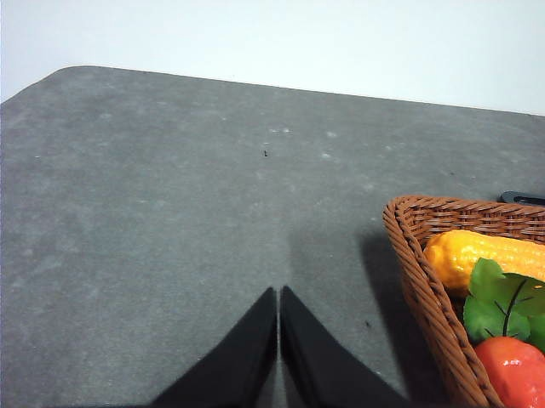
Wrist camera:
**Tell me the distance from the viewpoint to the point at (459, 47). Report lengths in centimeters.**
I'd say 70.2 centimeters.

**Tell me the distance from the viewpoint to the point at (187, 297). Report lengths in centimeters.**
I'd say 27.5 centimeters.

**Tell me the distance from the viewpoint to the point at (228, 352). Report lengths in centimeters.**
I'd say 8.6 centimeters.

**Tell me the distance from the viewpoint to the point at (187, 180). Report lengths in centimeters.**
I'd say 40.7 centimeters.

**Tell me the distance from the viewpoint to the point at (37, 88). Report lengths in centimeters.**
I'd say 57.5 centimeters.

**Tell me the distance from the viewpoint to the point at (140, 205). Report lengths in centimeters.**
I'd say 36.0 centimeters.

